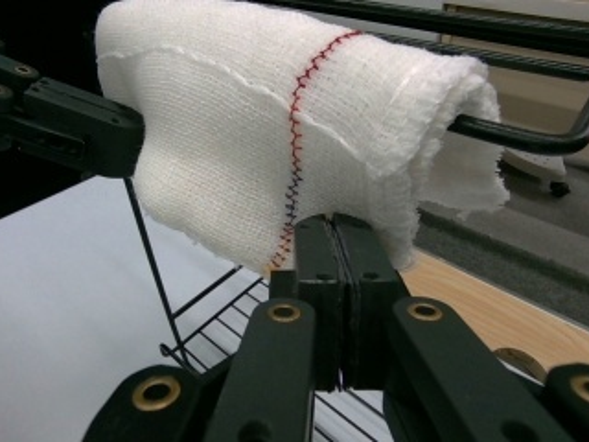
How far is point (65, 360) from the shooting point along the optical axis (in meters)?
0.340

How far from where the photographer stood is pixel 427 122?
0.105 metres

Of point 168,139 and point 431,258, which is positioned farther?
point 431,258

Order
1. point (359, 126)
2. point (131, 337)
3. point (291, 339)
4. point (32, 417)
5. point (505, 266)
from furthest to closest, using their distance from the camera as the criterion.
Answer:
point (505, 266)
point (131, 337)
point (32, 417)
point (359, 126)
point (291, 339)

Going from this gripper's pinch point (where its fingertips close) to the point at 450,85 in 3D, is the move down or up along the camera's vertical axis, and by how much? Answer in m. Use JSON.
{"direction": "up", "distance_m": 0.042}

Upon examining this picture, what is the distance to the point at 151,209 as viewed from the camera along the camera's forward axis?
15.3 centimetres

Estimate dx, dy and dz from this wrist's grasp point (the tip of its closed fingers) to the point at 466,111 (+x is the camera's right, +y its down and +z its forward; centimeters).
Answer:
(4.0, -3.8, 0.1)

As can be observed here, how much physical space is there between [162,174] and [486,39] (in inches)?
36.16

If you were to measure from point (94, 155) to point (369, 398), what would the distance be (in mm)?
266

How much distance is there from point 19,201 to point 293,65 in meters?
1.703

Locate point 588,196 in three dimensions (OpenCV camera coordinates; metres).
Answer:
(1.129, -0.096, 1.527)

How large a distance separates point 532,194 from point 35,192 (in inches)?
75.16

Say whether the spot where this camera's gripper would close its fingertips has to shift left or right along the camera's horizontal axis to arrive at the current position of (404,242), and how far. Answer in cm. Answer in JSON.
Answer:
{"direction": "right", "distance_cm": 2.2}

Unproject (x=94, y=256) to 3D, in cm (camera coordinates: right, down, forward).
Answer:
(-22.0, 4.0, 43.8)

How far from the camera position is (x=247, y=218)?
13.8 cm

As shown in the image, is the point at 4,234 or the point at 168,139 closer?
the point at 168,139

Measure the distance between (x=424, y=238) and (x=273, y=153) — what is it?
4.374 feet

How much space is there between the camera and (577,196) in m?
1.530

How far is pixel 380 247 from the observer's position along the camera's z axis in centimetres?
8.8

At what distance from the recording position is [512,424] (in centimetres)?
4.6

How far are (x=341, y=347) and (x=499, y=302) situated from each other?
1.259ft

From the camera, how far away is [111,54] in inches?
5.78

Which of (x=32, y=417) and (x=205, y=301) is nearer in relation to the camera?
(x=32, y=417)

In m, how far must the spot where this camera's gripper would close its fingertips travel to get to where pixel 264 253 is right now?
0.027

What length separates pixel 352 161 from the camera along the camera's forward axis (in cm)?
11.5

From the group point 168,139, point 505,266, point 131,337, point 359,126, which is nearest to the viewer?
point 359,126

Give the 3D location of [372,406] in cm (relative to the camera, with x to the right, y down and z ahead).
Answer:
(6.0, 14.2, 30.7)
